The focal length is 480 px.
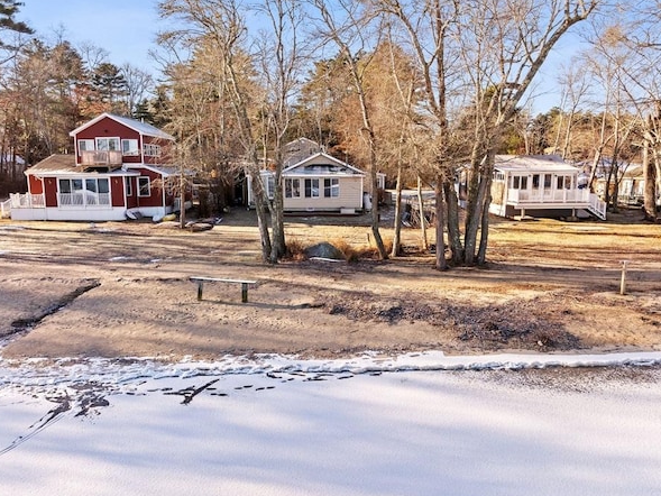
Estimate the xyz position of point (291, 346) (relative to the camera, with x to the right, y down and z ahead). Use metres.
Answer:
(-0.60, 1.49, 7.35)

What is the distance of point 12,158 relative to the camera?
41.0 m

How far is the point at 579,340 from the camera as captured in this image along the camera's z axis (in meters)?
7.49

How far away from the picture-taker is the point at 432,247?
17195mm

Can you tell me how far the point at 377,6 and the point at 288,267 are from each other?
7.25 m

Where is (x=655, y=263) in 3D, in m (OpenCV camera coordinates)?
(9.96, 0.46, 14.88)

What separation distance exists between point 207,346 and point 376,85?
16.7 metres

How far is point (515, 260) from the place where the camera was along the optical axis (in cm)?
1534

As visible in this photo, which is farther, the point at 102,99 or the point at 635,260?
the point at 102,99

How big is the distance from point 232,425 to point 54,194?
85.3 ft

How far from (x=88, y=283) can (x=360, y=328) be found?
276 inches

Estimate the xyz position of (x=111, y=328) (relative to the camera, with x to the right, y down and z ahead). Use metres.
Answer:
(-3.66, 1.34, 8.07)

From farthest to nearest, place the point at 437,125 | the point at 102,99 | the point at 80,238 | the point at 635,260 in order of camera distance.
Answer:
1. the point at 102,99
2. the point at 80,238
3. the point at 635,260
4. the point at 437,125

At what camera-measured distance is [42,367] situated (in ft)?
21.0

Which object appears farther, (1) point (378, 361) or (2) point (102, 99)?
(2) point (102, 99)

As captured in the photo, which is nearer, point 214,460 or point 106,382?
point 214,460

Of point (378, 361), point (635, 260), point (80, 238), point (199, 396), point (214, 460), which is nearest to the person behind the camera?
point (214, 460)

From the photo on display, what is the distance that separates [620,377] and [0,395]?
24.7 feet

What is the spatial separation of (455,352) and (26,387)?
5.61 m

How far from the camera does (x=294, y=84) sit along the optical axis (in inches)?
570

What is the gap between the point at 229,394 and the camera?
5679 millimetres

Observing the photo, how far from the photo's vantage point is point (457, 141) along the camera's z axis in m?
12.4

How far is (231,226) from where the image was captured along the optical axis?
2495cm
